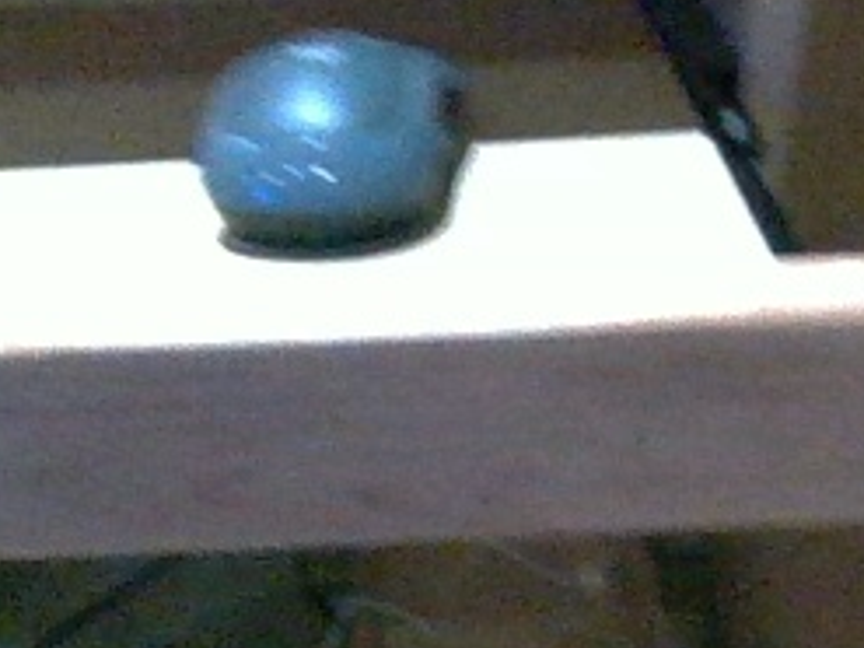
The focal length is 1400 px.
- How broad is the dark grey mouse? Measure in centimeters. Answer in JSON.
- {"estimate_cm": 6}
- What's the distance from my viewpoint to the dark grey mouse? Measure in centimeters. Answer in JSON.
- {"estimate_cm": 30}
